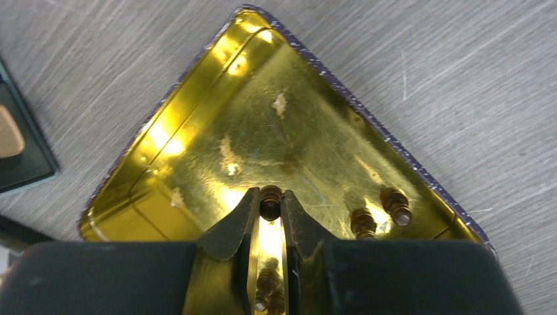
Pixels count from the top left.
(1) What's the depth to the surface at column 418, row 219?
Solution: 7.1 inches
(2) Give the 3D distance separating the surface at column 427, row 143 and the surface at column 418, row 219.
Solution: 1.9 inches
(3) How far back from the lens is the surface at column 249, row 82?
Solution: 7.1 inches
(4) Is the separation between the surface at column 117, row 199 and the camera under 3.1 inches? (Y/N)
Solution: N
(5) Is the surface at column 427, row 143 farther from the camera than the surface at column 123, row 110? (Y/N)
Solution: N
